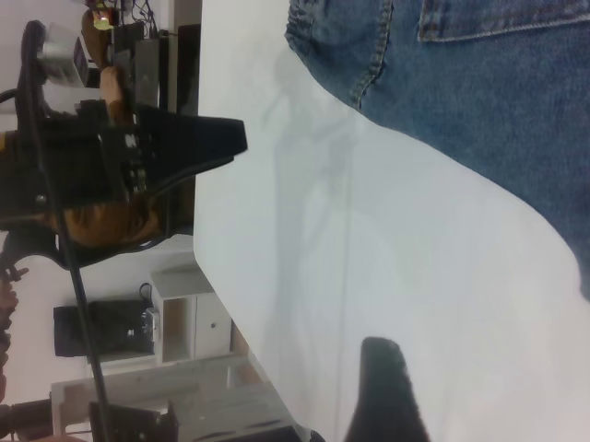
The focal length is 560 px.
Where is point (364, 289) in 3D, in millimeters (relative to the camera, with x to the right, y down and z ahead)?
(51, 44, 387)

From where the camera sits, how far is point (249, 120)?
1.874 feet

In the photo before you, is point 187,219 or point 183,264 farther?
point 183,264

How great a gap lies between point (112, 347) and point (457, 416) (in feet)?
9.34

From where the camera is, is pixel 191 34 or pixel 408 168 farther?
pixel 191 34

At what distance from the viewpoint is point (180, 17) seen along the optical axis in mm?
1404

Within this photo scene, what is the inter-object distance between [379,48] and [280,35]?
0.18 meters

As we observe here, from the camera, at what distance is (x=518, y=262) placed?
0.26 meters

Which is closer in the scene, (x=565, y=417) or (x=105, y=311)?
(x=565, y=417)

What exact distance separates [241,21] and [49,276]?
2.42 m

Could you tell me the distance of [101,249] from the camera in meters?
1.96

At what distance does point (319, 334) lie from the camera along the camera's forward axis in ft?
1.50

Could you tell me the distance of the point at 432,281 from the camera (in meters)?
0.32

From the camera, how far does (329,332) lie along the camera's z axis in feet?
1.44

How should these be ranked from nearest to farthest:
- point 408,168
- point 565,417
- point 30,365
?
1. point 565,417
2. point 408,168
3. point 30,365

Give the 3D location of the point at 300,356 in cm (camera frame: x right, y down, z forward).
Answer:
(1.0, 11.5, 49.2)

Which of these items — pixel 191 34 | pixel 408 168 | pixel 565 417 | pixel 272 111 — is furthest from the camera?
pixel 191 34

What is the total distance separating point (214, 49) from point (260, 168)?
0.20 meters

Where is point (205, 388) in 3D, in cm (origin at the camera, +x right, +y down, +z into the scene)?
(-33.7, 64.6, 223.9)

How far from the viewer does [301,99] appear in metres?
0.46

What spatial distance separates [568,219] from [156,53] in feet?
4.42

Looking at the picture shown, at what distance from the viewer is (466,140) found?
271mm

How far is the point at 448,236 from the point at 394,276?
0.194 ft
